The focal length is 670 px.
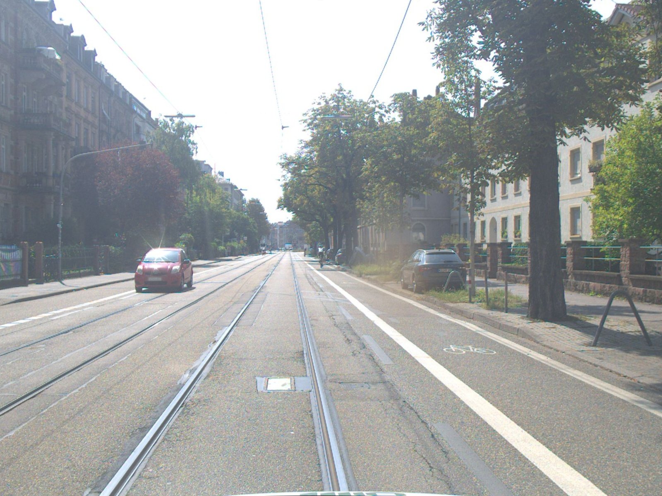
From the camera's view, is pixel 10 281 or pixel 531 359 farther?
pixel 10 281

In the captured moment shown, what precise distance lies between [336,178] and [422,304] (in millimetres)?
34730

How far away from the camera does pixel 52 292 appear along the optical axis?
2392 centimetres

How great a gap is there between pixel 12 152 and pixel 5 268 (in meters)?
17.5

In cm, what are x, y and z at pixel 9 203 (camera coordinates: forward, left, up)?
(3949, 1920, 252)

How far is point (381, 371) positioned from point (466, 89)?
13.3 meters

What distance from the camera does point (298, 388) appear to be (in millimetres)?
7271

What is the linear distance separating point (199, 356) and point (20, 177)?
3642 cm

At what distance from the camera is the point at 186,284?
80.8 ft

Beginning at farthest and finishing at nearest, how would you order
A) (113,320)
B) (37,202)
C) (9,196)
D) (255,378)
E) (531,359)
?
(37,202) → (9,196) → (113,320) → (531,359) → (255,378)

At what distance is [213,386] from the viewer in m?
7.33

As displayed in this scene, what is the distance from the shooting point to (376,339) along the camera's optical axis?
11364mm

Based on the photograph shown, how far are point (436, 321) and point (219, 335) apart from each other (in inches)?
193

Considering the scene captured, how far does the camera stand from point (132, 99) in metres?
70.9

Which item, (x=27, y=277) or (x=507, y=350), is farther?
(x=27, y=277)

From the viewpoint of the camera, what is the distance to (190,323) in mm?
13477

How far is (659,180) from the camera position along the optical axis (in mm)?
20441

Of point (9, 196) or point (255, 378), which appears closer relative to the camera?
point (255, 378)

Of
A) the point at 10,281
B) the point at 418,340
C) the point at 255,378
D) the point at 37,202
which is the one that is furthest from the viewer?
the point at 37,202

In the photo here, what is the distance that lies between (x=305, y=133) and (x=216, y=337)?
142 feet

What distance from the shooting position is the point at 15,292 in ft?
75.4

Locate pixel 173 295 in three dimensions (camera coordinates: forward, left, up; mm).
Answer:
(21972, 5206, -1495)

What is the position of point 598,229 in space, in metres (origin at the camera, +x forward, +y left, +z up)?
(23.57, -9.36, 0.63)
